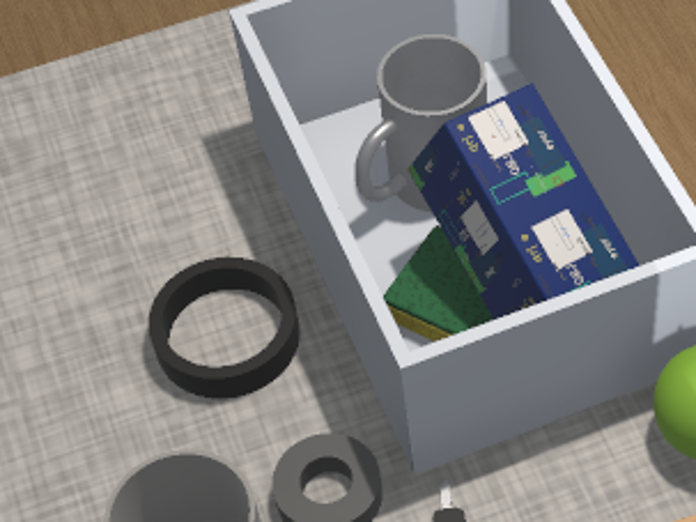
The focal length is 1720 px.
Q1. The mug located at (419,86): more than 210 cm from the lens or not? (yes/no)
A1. no

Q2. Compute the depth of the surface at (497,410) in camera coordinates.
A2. It's about 102.8 cm away.

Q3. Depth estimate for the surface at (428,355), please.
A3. About 95.8 cm.

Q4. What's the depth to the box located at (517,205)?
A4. I'd estimate 101.0 cm.

